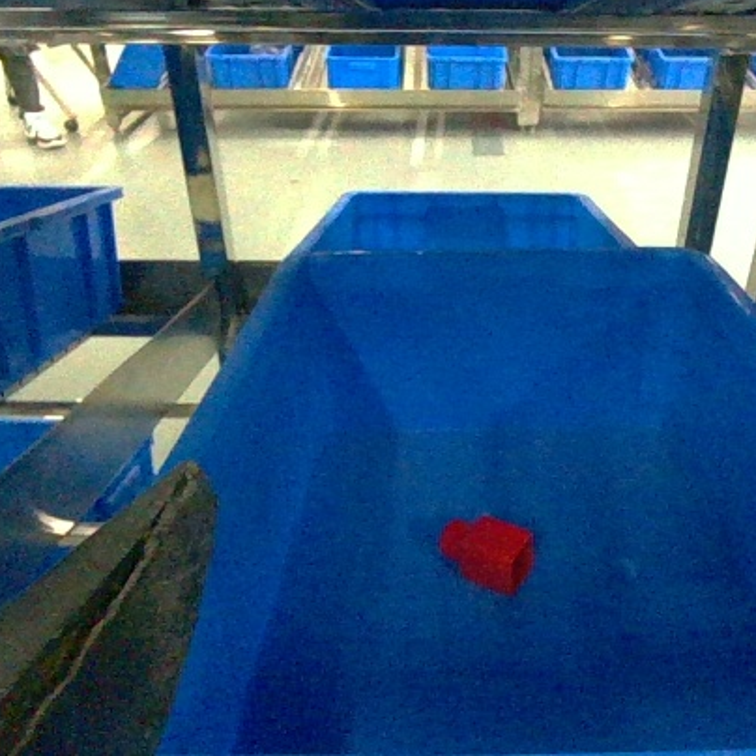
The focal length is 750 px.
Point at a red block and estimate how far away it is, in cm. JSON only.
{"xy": [489, 551], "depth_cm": 49.9}
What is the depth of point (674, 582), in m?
0.50
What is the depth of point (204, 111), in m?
0.94
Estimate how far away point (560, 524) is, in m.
0.55
